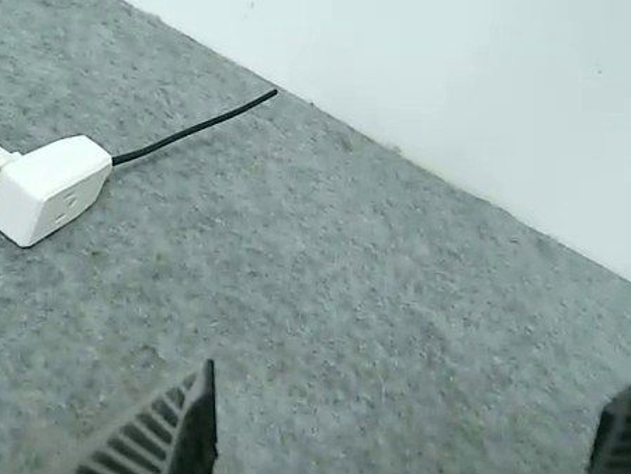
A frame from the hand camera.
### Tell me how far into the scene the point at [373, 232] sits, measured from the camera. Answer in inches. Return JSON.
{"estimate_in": 11.8}

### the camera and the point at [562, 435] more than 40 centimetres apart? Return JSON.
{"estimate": false}

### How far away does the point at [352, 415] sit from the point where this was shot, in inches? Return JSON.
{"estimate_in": 9.1}

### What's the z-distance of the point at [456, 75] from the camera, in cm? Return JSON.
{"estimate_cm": 39.3}

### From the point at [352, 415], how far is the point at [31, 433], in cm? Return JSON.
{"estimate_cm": 11.1}

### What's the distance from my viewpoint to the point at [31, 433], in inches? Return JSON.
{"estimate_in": 6.7}

